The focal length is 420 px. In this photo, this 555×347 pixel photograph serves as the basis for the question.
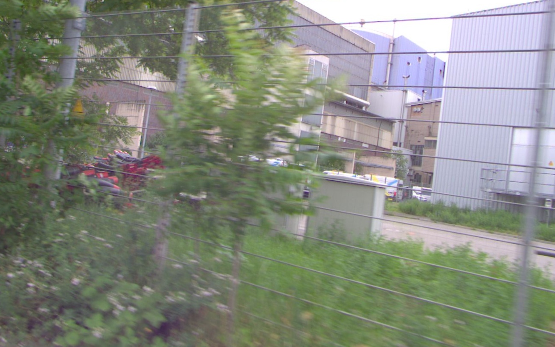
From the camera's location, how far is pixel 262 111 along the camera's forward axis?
274cm

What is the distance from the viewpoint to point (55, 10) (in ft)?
13.0

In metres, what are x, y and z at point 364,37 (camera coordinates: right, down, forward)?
(0.57, -0.86, 2.80)

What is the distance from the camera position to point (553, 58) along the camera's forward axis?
226 centimetres

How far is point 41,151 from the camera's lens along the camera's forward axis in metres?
4.03

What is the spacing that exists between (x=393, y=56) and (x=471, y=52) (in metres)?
0.43

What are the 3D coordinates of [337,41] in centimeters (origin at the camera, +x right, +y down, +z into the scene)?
(42, -89, 296)

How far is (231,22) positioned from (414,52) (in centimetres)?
112

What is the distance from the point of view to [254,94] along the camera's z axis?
2421mm

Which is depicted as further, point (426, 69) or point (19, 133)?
point (19, 133)

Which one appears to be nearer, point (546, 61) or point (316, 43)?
point (546, 61)

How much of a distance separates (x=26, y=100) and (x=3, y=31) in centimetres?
109

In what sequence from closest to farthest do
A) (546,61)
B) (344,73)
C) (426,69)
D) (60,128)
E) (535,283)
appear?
(546,61), (426,69), (344,73), (60,128), (535,283)

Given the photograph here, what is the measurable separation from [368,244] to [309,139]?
12.3 ft

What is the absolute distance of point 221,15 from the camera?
2557 millimetres

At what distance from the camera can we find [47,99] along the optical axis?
12.3 feet

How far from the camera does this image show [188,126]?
306 centimetres

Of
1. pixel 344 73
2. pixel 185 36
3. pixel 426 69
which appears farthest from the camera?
pixel 185 36

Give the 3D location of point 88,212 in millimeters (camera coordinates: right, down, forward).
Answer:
(-3357, 668, 7342)

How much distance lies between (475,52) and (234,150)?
1480 millimetres

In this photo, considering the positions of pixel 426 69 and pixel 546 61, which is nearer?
pixel 546 61

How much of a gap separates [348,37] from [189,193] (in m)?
1.46

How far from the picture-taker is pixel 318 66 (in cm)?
282
